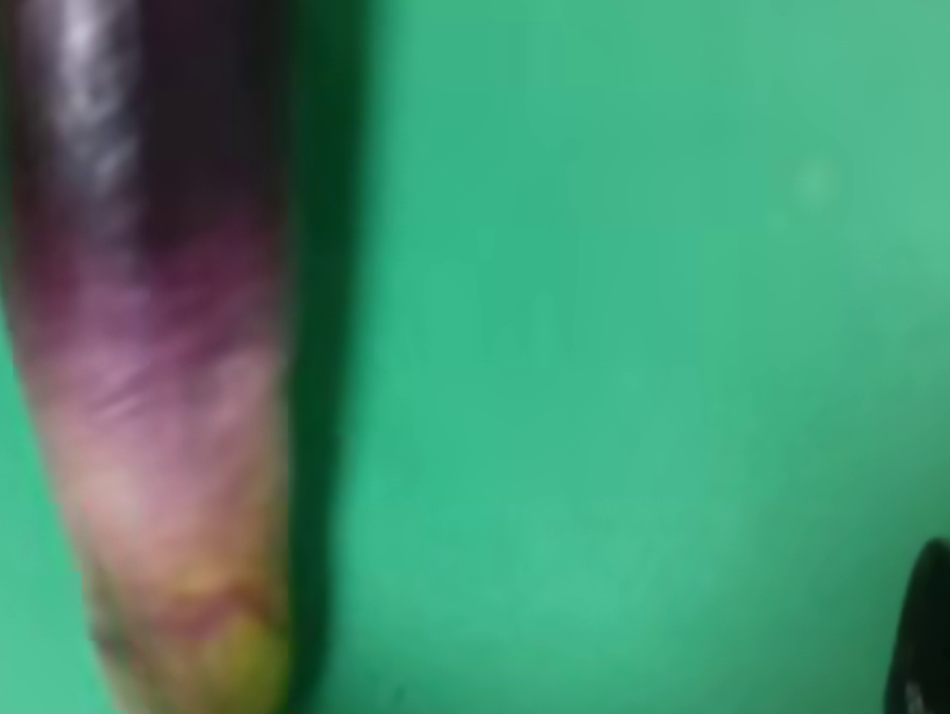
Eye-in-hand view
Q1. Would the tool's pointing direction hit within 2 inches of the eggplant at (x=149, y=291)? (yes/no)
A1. Yes

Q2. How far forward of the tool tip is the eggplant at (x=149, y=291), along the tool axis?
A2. 1.7 inches

